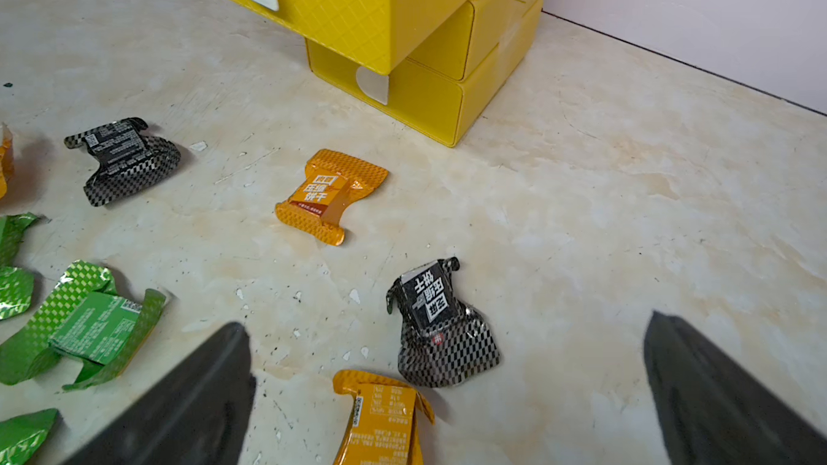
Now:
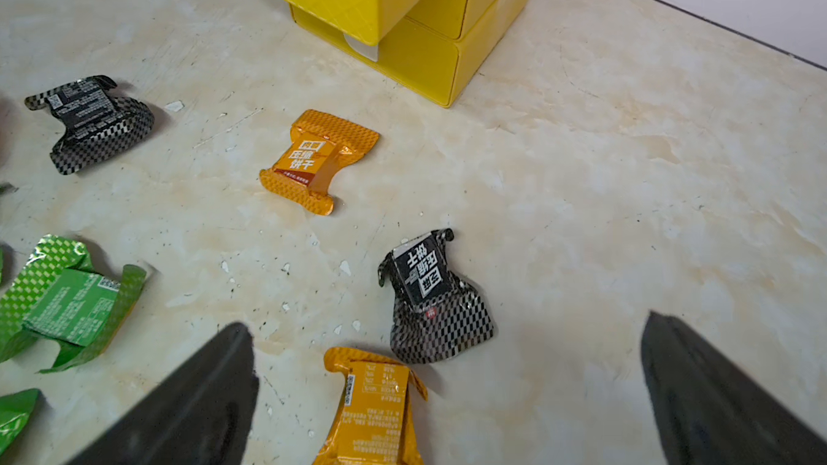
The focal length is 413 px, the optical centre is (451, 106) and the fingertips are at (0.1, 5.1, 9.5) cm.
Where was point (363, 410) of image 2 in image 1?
[371, 431]
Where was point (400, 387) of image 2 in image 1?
[407, 409]
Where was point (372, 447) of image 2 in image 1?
out of view
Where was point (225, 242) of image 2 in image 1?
[240, 271]
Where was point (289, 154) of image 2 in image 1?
[304, 188]
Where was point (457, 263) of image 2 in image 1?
[463, 292]
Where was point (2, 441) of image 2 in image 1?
[20, 457]
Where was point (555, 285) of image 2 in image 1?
[560, 315]
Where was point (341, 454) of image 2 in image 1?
out of view
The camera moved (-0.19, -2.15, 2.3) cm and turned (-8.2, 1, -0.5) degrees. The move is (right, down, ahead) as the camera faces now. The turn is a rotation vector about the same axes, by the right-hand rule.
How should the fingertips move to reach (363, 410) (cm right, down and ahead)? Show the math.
Same point in image 1: (371, 431)
Lens distortion: small
Corrected for the turn = (371, 431) rotated by (8.2, -1, 0.5) degrees = (369, 345)
Disparity in y = 345 - 410 = -65 px
Pixels from centre = 345 - 106 = 239 px
Depth = (focal length * move down - pixels from centre * move ahead) / disparity = (413 * (-2.15) - 239 * 2.3) / (-65) = (-887.95 - 549.7) / (-65) = -1437.65 / (-65) = 22.1 cm
Right of the camera: about -4.7 cm
Down from the camera: about 15.1 cm
From the fingertips = (right, down, depth) - fingertips = (-4.7, 15.1, 22.1) - (0.1, 5.1, 9.5) = (-4.8, 10.0, 12.6) cm
Between the fingers? no
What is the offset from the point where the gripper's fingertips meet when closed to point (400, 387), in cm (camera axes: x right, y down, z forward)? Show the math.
Same point in image 1: (407, 409)
Lens distortion: small
Corrected for the turn = (407, 409) rotated by (8.2, -1, 0.5) degrees = (402, 326)
Disparity in y = 326 - 387 = -61 px
Pixels from centre = 326 - 106 = 220 px
Depth = (focal length * move down - pixels from centre * move ahead) / disparity = (413 * (-2.15) - 220 * 2.3) / (-61) = (-887.95 - 506) / (-61) = -1393.95 / (-61) = 22.9 cm
Right of the camera: about -2.8 cm
Down from the camera: about 14.6 cm
From the fingertips = (right, down, depth) - fingertips = (-2.8, 14.6, 22.9) - (0.1, 5.1, 9.5) = (-2.9, 9.5, 13.4) cm
Between the fingers? no
